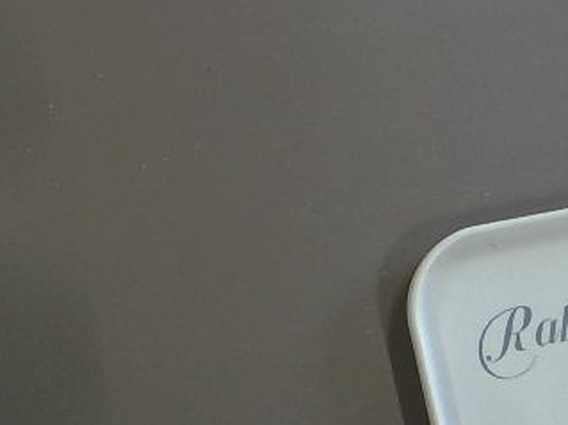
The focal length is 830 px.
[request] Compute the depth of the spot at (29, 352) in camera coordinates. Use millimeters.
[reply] 310
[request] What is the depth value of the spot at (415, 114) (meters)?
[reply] 0.354
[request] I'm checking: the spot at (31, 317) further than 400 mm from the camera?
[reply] No.
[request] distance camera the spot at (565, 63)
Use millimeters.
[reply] 371
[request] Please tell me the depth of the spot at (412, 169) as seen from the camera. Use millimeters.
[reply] 351
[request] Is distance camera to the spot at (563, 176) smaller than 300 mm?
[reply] No.
